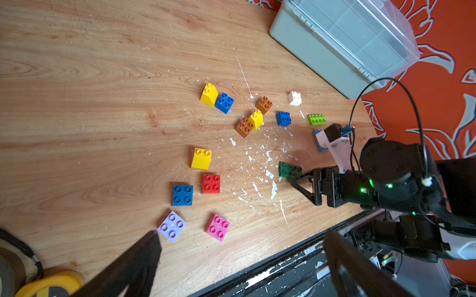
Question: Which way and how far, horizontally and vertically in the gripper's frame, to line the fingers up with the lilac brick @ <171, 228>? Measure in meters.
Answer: It's 0.108 meters left and 0.139 meters down in the gripper's frame.

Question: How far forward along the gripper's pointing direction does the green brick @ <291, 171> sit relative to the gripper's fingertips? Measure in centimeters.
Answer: 27.4 centimeters more.

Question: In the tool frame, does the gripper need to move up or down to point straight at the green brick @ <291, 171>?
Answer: It's down in the gripper's frame.

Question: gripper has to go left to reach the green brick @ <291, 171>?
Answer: No.

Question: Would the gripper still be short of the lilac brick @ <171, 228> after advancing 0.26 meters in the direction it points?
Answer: No.

